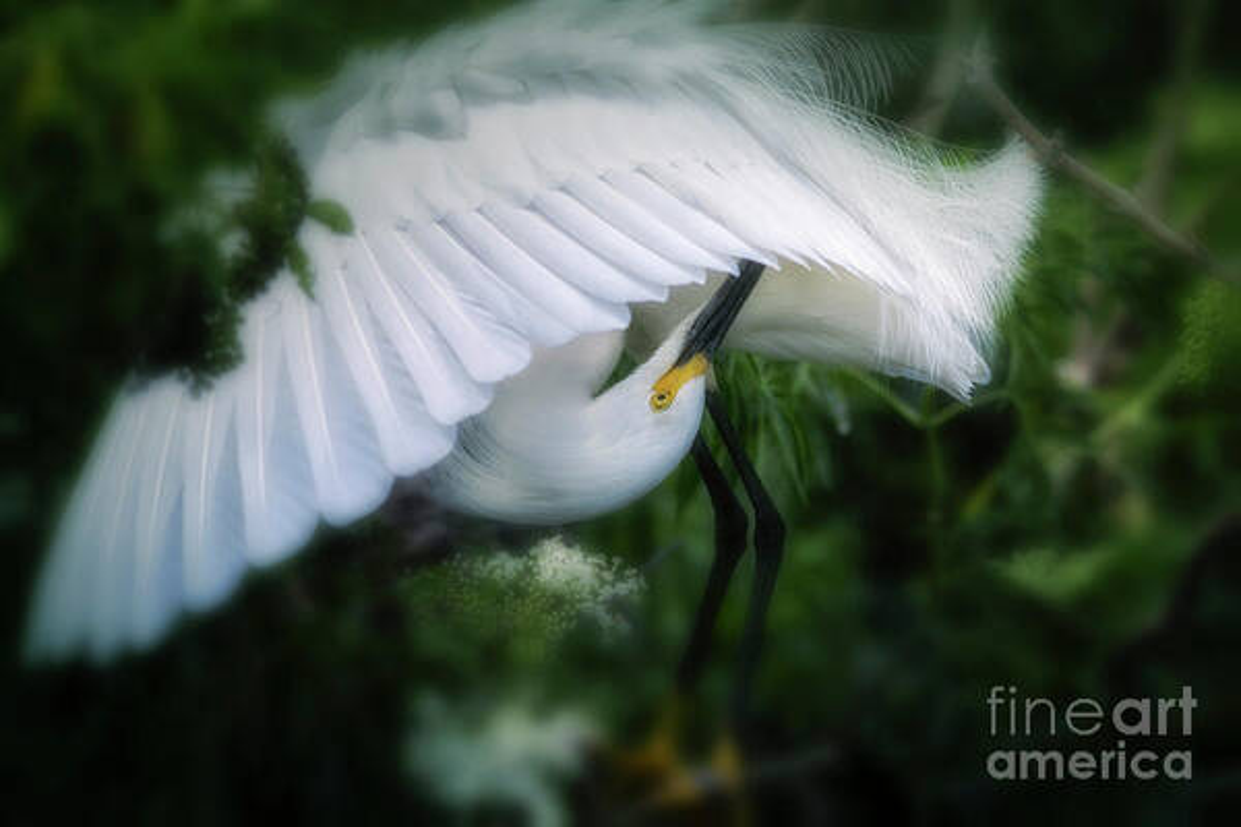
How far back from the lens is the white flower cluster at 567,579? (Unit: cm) about 141 centimetres
